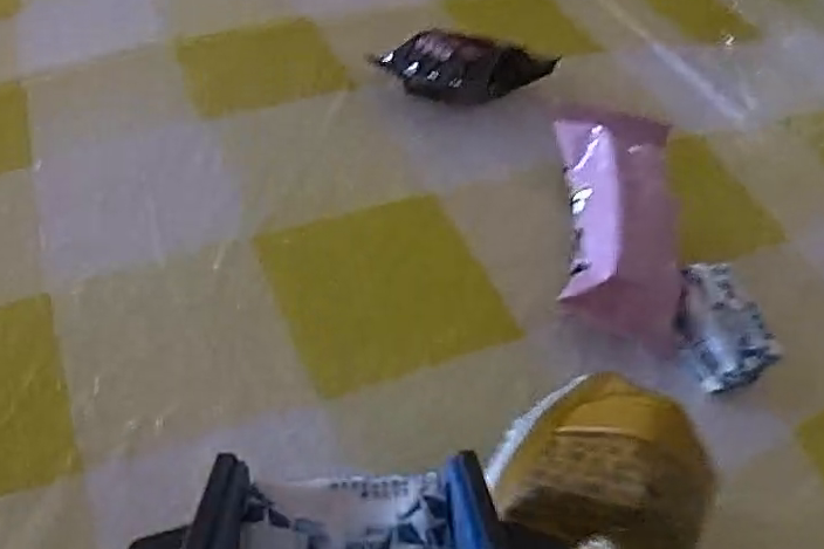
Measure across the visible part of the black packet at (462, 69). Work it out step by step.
Actual span ≈ 5.4 cm
Edge pixels: (380, 55), (531, 82)
Span in the image = √((531 − 380)² + (82 − 55)²) = 153 px
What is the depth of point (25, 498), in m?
0.15
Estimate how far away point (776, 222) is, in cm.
21.9
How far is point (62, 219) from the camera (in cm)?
20.0
